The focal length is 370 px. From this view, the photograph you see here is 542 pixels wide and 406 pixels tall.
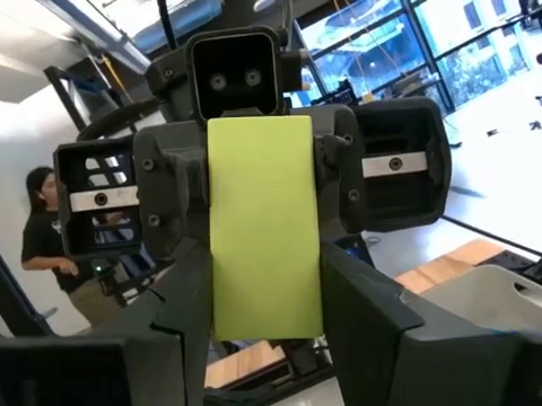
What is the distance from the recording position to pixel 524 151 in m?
3.233

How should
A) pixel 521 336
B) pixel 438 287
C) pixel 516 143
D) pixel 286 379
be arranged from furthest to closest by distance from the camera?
pixel 516 143
pixel 286 379
pixel 438 287
pixel 521 336

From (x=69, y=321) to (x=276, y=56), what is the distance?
2982 mm

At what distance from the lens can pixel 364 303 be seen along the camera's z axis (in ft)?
0.248

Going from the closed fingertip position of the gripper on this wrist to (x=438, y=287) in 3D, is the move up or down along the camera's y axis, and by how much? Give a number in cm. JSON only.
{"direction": "down", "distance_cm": 10.0}

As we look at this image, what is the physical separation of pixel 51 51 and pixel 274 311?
468.9cm

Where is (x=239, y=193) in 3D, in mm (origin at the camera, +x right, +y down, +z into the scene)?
(-9, -3, 99)

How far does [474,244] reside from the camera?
748 millimetres

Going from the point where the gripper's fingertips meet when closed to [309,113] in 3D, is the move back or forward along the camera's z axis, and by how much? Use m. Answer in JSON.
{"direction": "forward", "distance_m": 0.047}

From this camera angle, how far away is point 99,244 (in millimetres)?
175

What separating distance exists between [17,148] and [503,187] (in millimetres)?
4379

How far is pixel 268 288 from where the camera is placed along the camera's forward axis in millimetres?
98

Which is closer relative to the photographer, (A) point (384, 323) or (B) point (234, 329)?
(A) point (384, 323)

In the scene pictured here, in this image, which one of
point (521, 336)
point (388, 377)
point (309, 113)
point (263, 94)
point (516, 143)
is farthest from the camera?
point (516, 143)

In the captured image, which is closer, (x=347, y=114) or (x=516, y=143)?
(x=347, y=114)

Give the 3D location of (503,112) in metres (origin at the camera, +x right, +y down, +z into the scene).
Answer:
(2.467, -0.973, 4.149)

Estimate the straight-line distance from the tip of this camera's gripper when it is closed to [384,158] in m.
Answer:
0.093

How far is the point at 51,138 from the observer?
3747 millimetres

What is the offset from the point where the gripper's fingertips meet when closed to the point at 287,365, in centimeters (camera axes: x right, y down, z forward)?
(2.6, 25.7, 51.5)

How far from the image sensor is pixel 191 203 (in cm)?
9.7

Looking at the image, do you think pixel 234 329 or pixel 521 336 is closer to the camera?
pixel 521 336

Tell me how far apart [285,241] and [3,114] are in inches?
181.44

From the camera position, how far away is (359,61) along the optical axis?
4.370 meters

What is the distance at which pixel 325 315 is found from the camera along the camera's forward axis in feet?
0.316

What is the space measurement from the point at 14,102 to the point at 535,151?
508.6cm

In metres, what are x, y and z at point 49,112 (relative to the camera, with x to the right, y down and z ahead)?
(-2.386, -0.978, 3.731)
